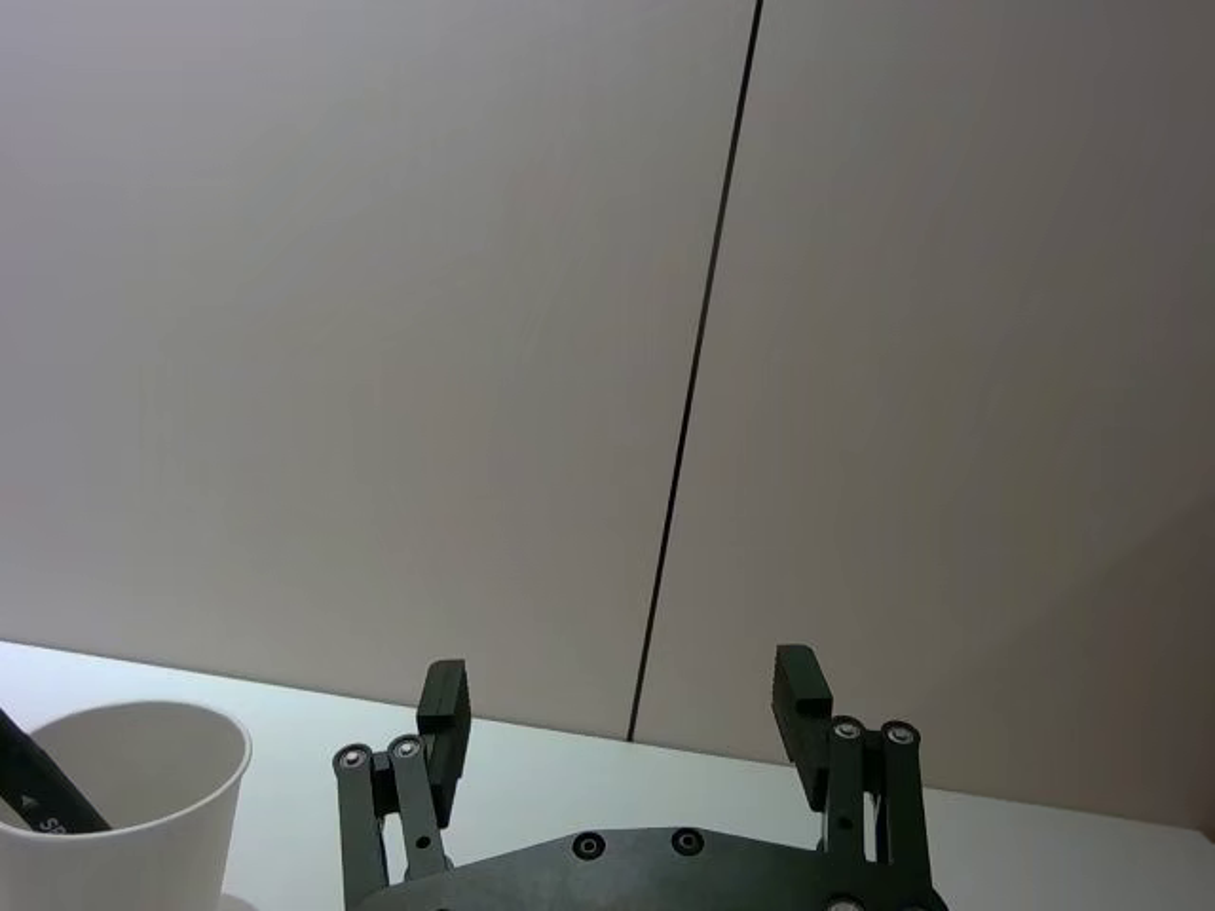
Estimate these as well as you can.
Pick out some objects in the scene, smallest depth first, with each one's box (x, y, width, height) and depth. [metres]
black marker pen: [0, 710, 110, 123], 0.270 m
white paper cup: [0, 702, 251, 209], 0.323 m

